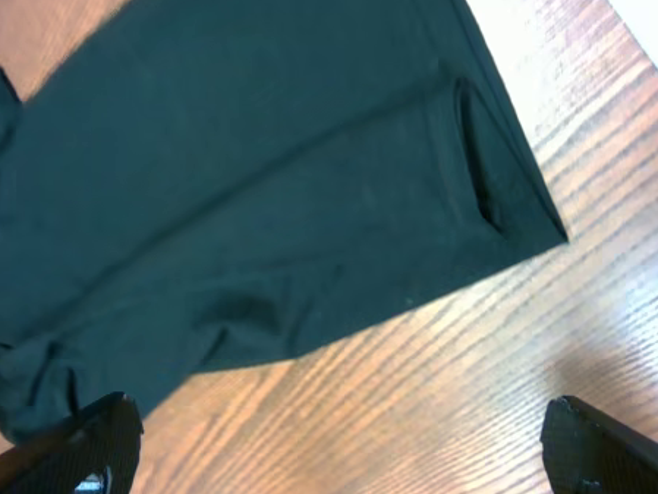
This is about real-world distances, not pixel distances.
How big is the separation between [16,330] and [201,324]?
24.6 centimetres

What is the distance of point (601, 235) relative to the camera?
0.259m

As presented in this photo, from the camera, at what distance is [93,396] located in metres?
0.472

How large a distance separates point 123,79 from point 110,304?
194mm

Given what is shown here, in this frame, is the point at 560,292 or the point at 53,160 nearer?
the point at 560,292

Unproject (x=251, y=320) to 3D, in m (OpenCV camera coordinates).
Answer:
(-0.060, 0.056, 0.368)

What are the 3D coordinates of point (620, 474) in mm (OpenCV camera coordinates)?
(43, 34, 69)

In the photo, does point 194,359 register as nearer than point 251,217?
No

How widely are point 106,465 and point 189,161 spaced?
300mm

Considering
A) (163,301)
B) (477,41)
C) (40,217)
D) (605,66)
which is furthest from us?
(40,217)

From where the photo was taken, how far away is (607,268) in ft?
0.859

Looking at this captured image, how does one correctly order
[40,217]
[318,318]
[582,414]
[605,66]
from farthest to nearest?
[40,217] → [318,318] → [605,66] → [582,414]

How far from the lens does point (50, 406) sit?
0.496m

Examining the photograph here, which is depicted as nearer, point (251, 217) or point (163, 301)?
point (251, 217)

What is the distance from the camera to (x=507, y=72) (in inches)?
10.14

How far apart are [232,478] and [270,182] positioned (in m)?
0.273

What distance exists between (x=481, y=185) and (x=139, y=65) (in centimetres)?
26.2

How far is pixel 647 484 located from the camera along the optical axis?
0.063 meters

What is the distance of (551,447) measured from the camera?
0.299 ft

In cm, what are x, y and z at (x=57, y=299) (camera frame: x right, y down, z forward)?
(-25.9, 5.0, 45.9)

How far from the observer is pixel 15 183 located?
1.439ft

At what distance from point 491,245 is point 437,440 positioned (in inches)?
5.81

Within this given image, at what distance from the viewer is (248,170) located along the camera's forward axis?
1.113 ft
